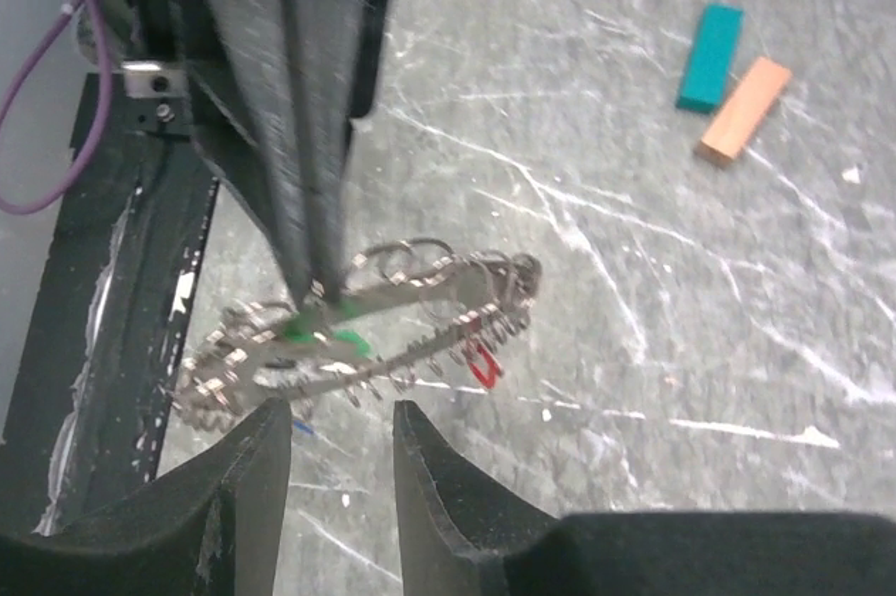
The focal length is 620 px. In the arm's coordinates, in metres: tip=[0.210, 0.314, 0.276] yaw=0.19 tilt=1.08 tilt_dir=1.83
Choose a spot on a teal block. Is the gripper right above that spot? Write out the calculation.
Teal block: pixel (703, 81)
Spot straight below the gripper: (404, 449)
Offset right in the picture ≈ 0.208 m
Offset up in the picture ≈ 0.247 m
Picture right, in the arm's axes = (cos(yaw), sin(yaw)) = (cos(0.19), sin(0.19)) = (0.982, 0.189)
Picture up, in the arm's axes = (-sin(yaw), cos(yaw)) = (-0.189, 0.982)
Move = offset right · picture right + offset up · picture up = 0.208 · (0.982, 0.189) + 0.247 · (-0.189, 0.982) = (0.158, 0.282) m
New position = tip + move = (0.210, 0.314) + (0.158, 0.282) = (0.368, 0.596) m
Length of the move = √(0.158² + 0.282²) = 0.323 m
Lined up (within 0.02 m)? 0.323 ≥ 0.02, so no
